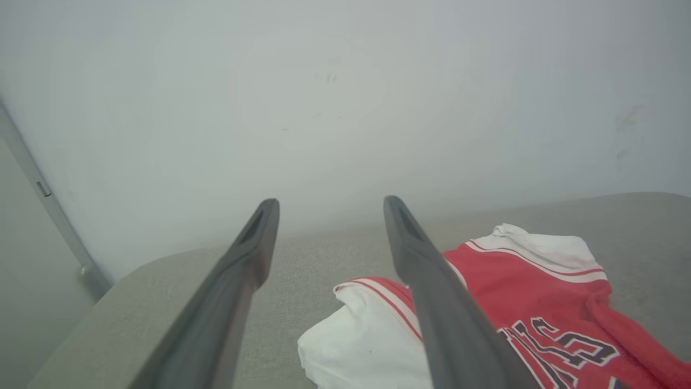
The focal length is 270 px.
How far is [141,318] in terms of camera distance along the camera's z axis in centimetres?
33.0

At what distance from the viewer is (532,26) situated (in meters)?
0.530

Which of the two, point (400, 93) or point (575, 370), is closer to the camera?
point (575, 370)

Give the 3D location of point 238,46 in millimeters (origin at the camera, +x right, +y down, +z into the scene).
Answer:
(-203, -269, 495)

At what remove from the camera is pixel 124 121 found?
52.2 centimetres

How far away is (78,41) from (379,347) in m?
0.708

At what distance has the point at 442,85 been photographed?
557 millimetres

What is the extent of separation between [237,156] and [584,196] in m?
0.905

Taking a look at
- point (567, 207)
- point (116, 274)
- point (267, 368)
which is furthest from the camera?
point (116, 274)

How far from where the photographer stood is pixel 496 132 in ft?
1.995

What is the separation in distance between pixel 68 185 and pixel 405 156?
2.502ft

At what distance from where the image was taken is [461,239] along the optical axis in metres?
0.416

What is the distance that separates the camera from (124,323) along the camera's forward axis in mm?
326

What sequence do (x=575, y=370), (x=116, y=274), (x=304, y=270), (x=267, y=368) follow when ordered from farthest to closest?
(x=116, y=274)
(x=304, y=270)
(x=267, y=368)
(x=575, y=370)

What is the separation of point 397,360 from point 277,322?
5.70 inches

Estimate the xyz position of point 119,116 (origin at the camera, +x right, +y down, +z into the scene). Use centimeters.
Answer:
(-45.6, -14.3, 51.7)

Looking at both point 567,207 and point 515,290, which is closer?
point 515,290

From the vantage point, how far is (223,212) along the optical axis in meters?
0.618

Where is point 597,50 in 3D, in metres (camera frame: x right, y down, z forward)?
(0.569, -0.309, 0.561)

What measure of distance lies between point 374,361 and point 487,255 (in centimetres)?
21.6

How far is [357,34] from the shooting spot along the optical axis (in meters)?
0.508

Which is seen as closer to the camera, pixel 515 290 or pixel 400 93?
pixel 515 290

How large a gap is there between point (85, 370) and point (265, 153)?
42.7 cm
